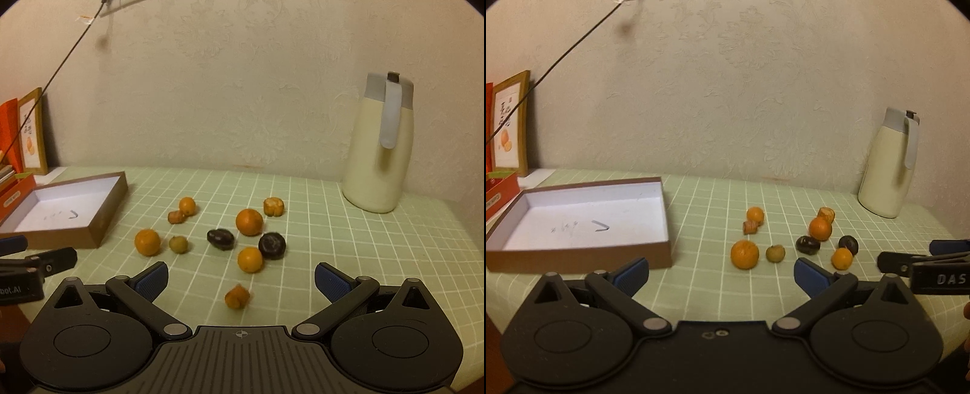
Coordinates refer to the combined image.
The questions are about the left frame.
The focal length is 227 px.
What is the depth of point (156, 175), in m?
0.55
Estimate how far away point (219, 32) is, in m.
0.40
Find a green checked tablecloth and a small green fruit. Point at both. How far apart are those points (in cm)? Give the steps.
Green checked tablecloth: pixel (332, 242), depth ≈ 34.2 cm
Small green fruit: pixel (177, 244), depth ≈ 31.7 cm
Gap across the image ≈ 23.9 cm
Depth gap = 34.2 - 31.7 = 2.5 cm
Total distance = √(gap across the image² + depth gap²) = √(23.9² + 2.5²) = 24.0 cm
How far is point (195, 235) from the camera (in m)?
0.36
